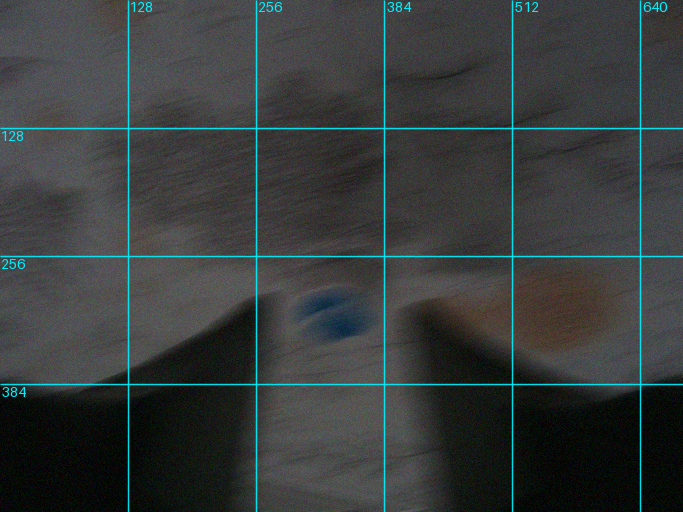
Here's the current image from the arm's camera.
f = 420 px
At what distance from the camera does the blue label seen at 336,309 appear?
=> around 16.2 cm
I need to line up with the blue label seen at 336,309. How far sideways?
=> 0.1 cm to the left
